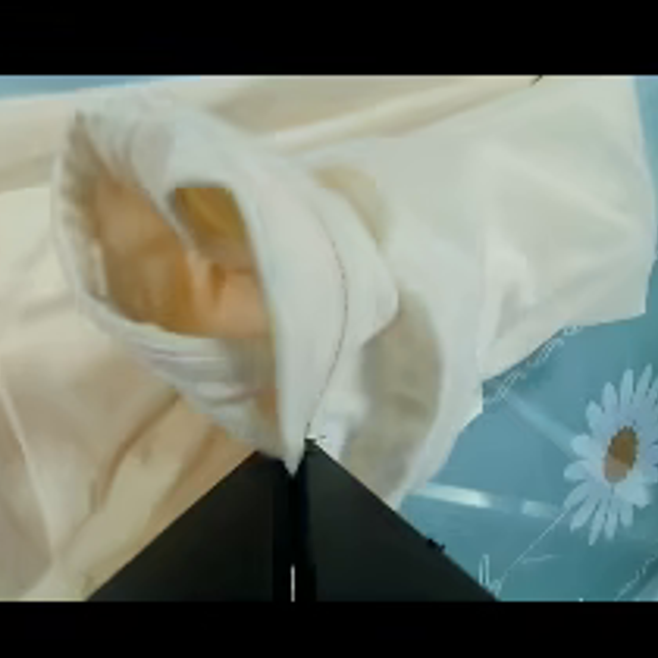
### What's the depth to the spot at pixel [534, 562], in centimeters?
44.9 centimeters.

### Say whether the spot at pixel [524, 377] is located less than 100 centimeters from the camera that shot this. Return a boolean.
True

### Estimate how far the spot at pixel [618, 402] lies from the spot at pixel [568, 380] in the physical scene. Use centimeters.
5.9 centimeters.

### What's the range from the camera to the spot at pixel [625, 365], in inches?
18.3 inches.

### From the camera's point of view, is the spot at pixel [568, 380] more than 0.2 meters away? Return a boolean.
True

